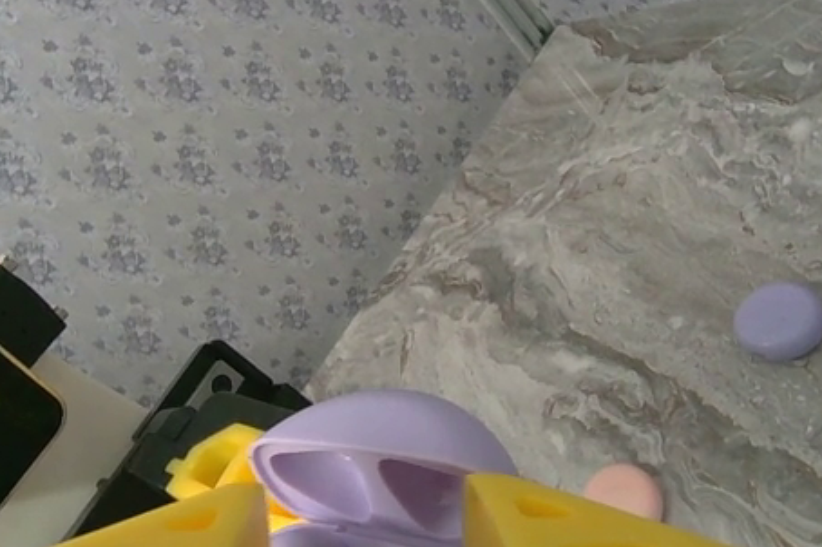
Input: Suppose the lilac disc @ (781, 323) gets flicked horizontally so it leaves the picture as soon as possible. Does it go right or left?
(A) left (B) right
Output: (B)
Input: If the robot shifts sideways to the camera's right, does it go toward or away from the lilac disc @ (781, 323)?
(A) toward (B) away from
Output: (A)
